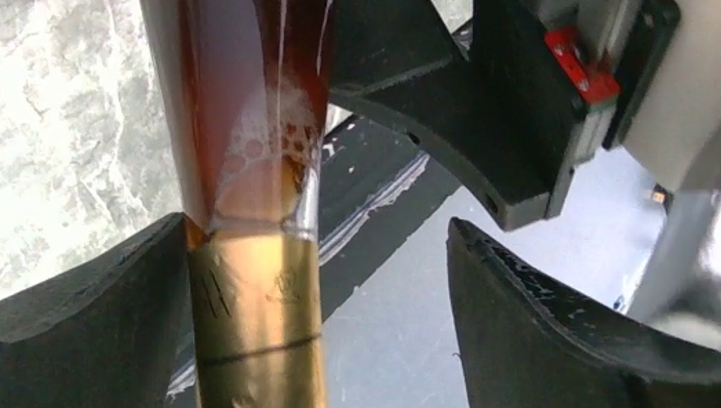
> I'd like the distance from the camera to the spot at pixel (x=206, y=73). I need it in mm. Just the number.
133
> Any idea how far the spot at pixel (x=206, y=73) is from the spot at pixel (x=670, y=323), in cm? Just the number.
10.3
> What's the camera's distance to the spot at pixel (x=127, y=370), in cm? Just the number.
10.6
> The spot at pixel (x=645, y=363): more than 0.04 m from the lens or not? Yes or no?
Yes
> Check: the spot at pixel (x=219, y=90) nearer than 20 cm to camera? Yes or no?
Yes
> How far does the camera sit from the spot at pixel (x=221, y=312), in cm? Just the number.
12.7
